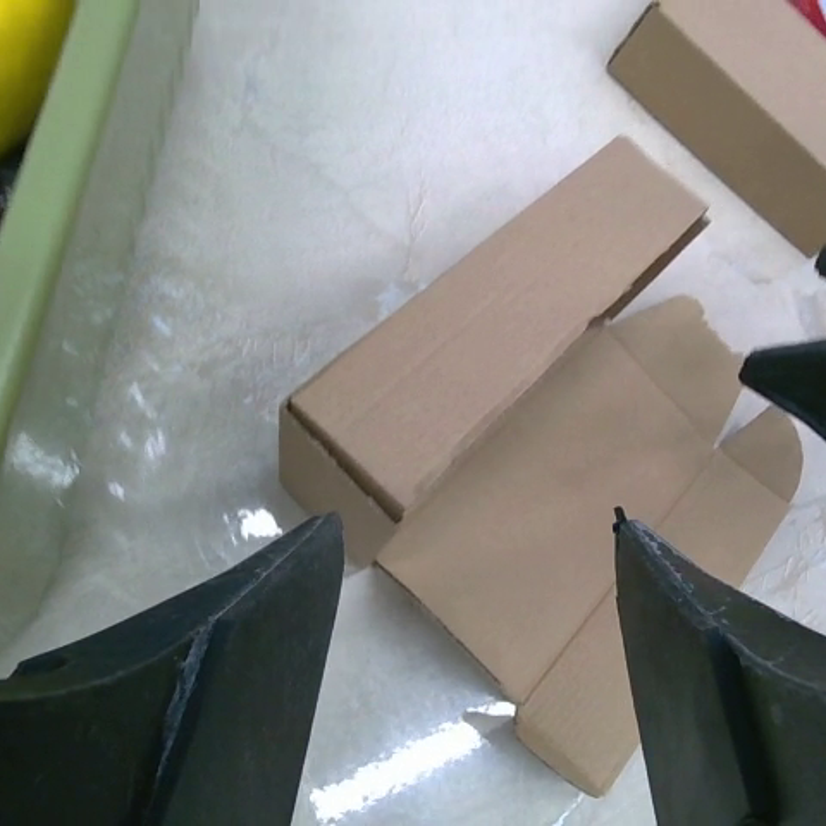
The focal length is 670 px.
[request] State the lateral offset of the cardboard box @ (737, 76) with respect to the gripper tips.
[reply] Right: 13.7 centimetres.
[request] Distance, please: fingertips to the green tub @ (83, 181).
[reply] Approximately 10.0 centimetres.
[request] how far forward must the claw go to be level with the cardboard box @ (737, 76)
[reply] Approximately 31.2 centimetres.
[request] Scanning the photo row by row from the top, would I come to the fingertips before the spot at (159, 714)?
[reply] Yes.
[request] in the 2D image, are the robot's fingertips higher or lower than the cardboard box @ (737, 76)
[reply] Lower.
